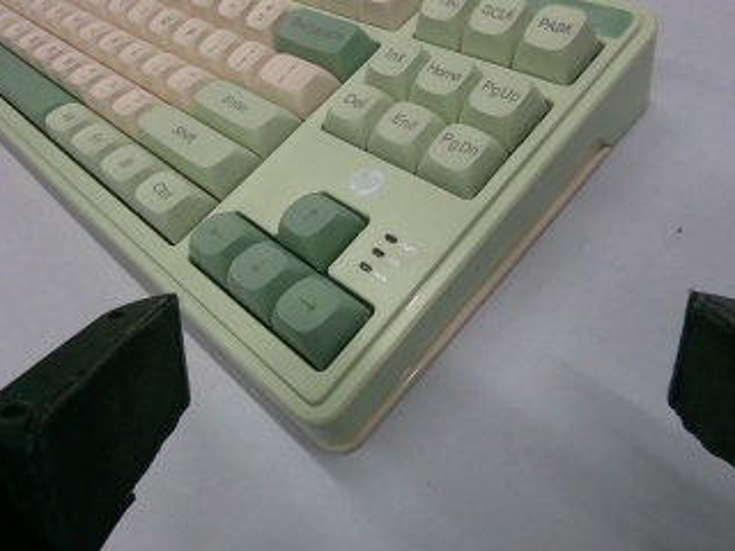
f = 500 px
What's the depth to the keyboard seen at 354,138 in inches?
5.8
Okay, the point at 412,235 versus the point at 63,368: which one's closer to the camera?
point at 63,368
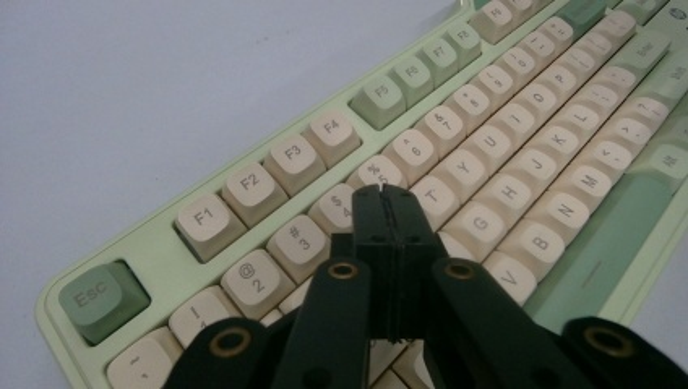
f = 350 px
What's the depth to the Esc key seen at 101,297 in inches?
4.0
Okay, the point at 234,250 versus the point at 249,31: which one's closer to the camera?
point at 234,250
